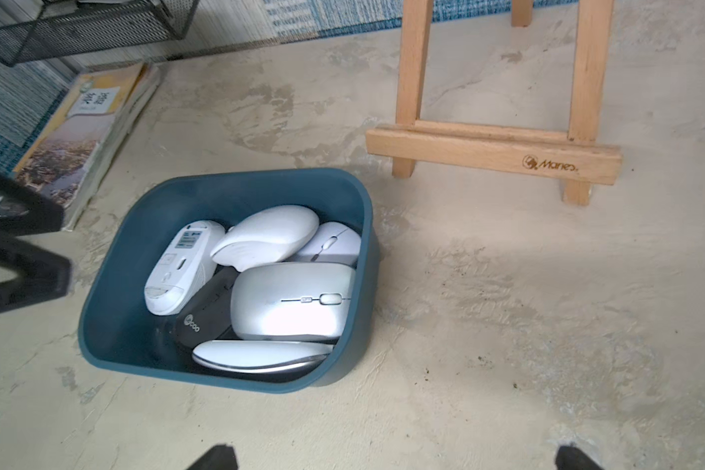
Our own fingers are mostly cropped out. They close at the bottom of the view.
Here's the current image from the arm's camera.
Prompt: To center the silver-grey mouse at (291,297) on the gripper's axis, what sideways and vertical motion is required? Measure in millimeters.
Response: In the gripper's frame, pointing the fingers straight at the silver-grey mouse at (291,297) calls for a shift of 81 millimeters left and 41 millimeters down.

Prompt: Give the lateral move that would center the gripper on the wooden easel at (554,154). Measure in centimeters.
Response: 11.1 centimeters right, more or less.

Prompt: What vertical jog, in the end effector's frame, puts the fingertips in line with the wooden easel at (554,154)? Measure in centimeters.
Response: The up/down offset of the wooden easel at (554,154) from the tool axis, in gripper coordinates, is 5.5 centimeters up.

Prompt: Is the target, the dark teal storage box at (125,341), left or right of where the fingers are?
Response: The dark teal storage box at (125,341)? left.

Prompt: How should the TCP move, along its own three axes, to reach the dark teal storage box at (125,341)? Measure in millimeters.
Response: It's 245 millimeters left, 96 millimeters down and 183 millimeters forward in the gripper's frame.

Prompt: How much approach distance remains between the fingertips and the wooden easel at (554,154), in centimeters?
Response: 18.6 centimeters ahead.

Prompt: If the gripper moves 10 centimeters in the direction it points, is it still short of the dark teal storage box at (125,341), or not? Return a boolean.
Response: True

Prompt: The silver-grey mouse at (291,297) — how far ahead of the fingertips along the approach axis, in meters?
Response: Estimated 0.162 meters.

